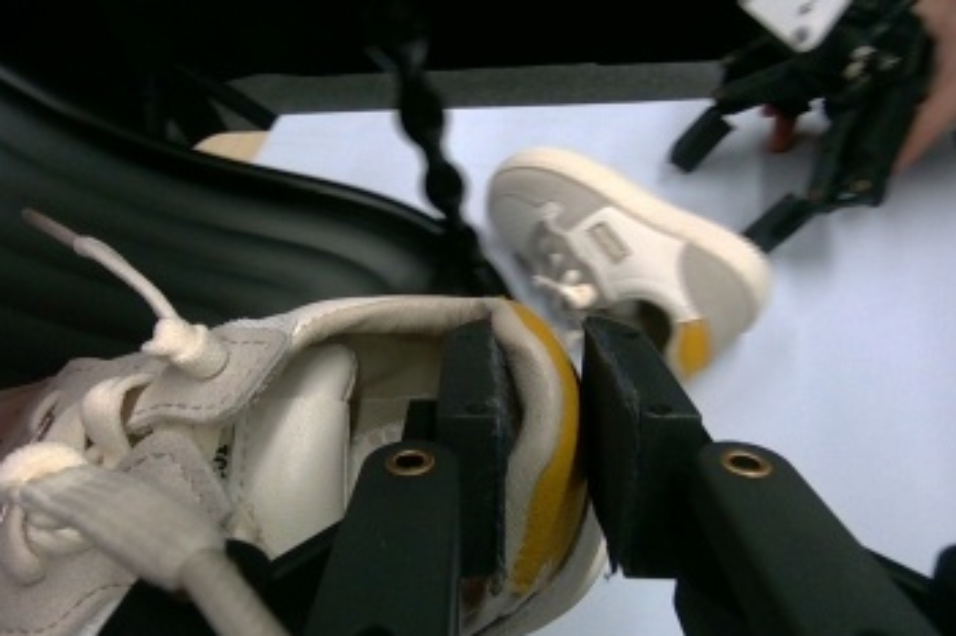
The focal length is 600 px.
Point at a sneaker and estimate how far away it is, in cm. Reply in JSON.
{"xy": [632, 260], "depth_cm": 28.0}
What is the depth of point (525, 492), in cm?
8.4
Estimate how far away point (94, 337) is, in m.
0.20
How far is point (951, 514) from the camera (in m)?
0.25
